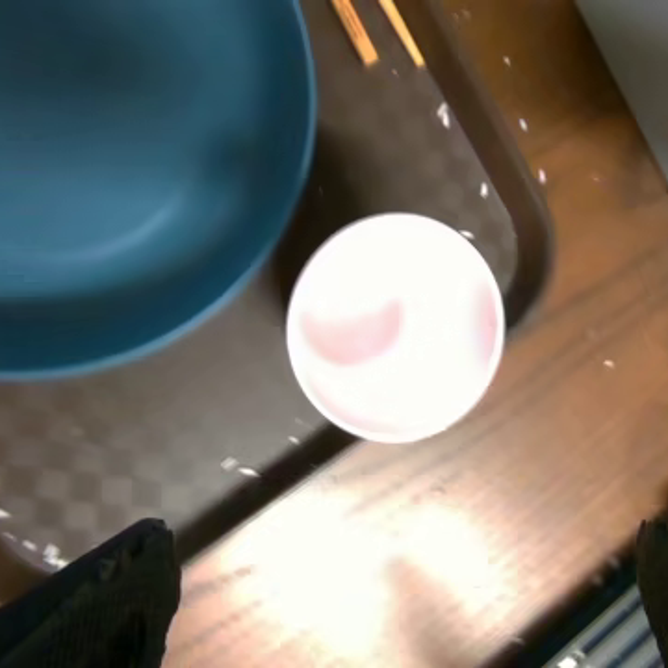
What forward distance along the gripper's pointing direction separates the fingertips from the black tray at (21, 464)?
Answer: about 13.0 cm
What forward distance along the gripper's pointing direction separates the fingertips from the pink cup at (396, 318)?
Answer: about 14.4 cm
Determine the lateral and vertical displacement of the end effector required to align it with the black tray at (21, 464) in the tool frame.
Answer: left 16.0 cm, then down 8.7 cm
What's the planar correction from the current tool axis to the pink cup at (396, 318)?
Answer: left 0.2 cm, then down 2.6 cm
